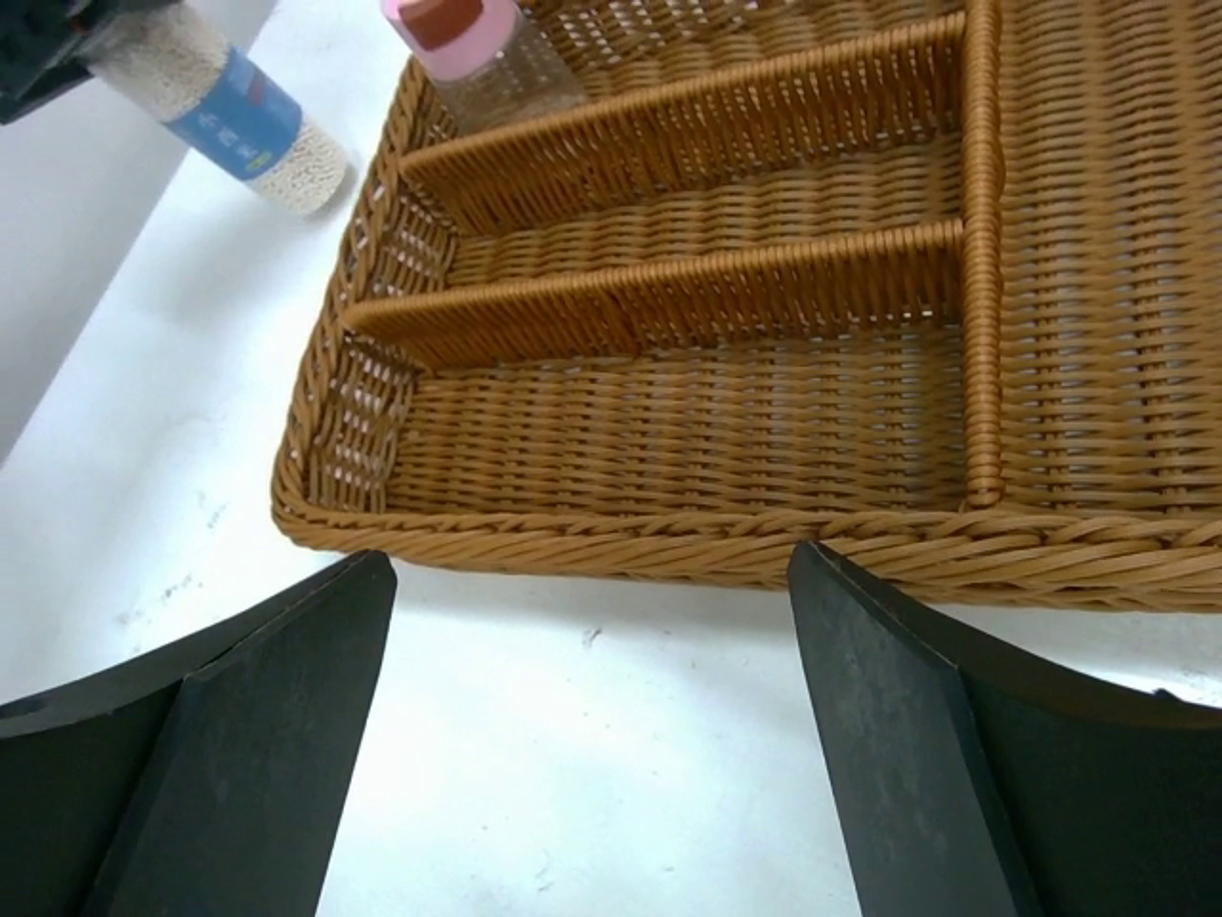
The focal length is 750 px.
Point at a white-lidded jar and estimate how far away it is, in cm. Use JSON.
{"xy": [163, 56], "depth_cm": 38.2}
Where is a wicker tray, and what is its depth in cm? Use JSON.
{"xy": [684, 463], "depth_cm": 28.8}
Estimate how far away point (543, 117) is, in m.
0.321
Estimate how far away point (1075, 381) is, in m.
0.236
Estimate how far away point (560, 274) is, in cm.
35.9
